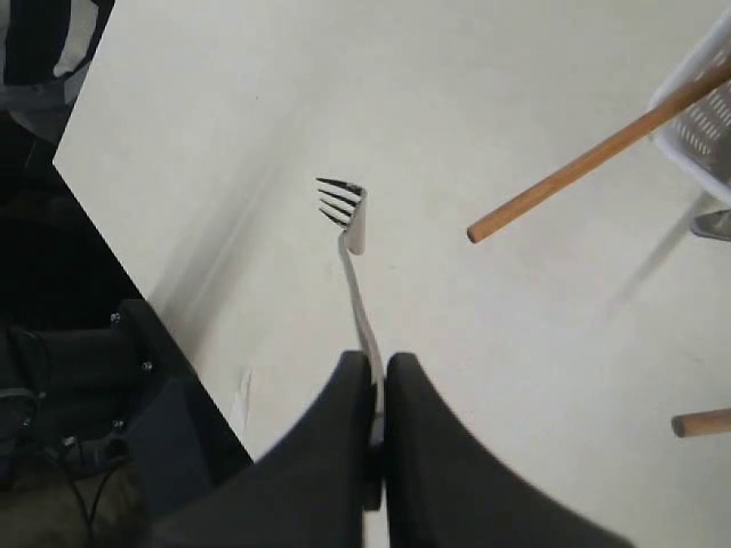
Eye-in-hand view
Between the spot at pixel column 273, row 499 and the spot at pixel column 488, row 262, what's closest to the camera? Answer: spot at pixel column 273, row 499
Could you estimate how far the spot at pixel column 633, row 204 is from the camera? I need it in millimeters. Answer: 308
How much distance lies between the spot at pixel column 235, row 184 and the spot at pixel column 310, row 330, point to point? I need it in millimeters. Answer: 160
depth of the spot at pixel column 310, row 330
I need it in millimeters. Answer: 442
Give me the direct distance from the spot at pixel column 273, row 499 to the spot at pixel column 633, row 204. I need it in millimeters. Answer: 295
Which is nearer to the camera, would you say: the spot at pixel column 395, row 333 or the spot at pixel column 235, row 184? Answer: spot at pixel column 395, row 333
